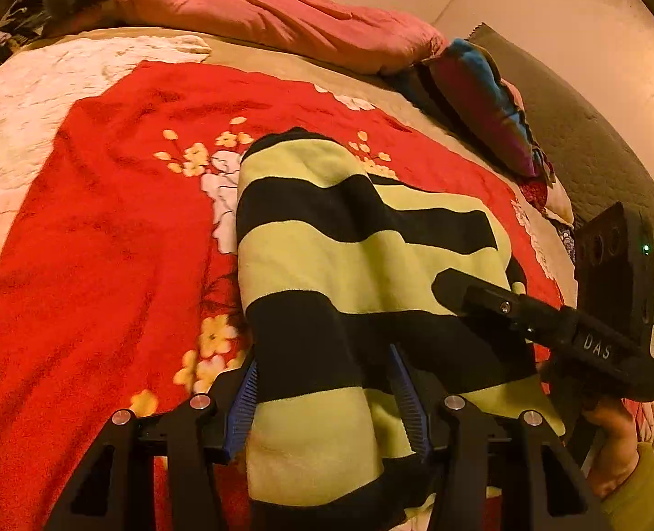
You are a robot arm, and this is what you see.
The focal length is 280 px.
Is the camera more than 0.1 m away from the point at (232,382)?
no
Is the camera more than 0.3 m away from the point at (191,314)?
no
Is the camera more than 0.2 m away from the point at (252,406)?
no
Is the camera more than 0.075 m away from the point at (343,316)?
yes
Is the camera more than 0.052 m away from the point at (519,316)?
yes
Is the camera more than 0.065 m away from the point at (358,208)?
yes
